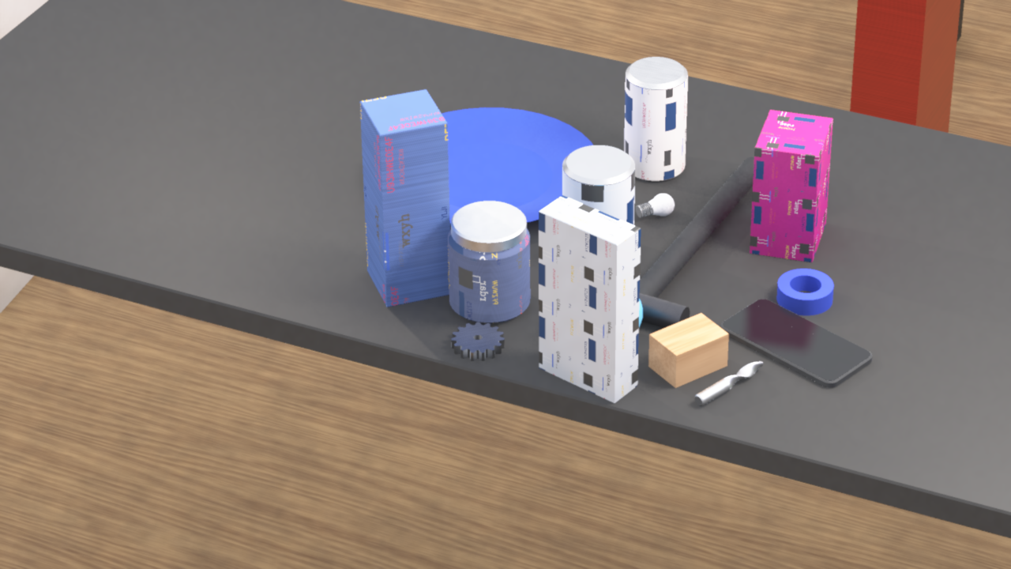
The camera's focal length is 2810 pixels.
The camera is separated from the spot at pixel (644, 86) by 295 cm.
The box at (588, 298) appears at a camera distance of 265 cm.
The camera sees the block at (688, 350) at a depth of 270 cm.
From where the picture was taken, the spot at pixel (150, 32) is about 330 cm away.
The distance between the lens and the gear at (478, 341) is 276 cm.
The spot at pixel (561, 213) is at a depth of 263 cm.
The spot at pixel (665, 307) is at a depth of 278 cm.
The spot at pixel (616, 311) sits 263 cm from the camera.
